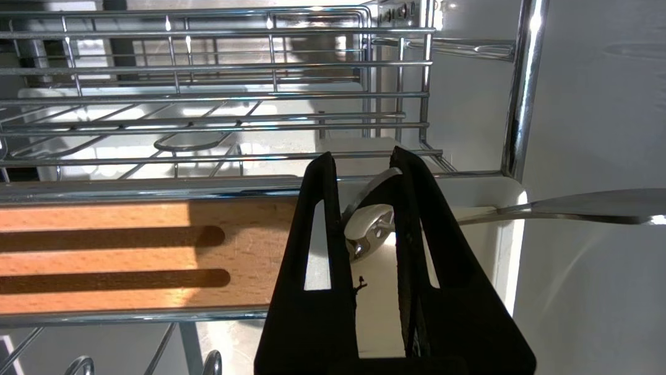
The slotted wooden strip @ (93, 253) appears at a camera distance of 0.152m.
The surface at (164, 204) is at a depth of 0.146m.
The surface at (9, 319) has a depth from the camera of 0.161m.
Relative to the camera, the surface at (202, 199) sits at a depth of 0.146m.
Measured from the camera, the surface at (275, 237) is 0.151m away.
The z-distance from the camera to the surface at (208, 284) is 0.156m.
Relative to the camera, the surface at (174, 287) sits at a depth of 0.156m.
